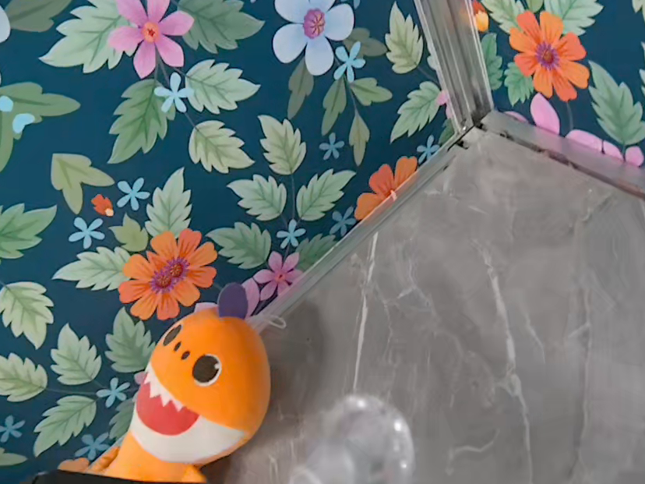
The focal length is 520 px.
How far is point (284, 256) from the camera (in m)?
0.601
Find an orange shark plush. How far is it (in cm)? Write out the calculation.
Position in the image: (203, 391)
Edges: (146, 368), (257, 428)
Apparent span = √((257 - 146)² + (428 - 368)²) = 126 px
Actual span ≈ 10.1 cm
Distance from the camera = focal length · actual span / apparent span = 520 · 10.1 / 126 = 41.7 cm
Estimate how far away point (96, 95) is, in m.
0.435
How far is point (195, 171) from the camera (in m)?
0.506
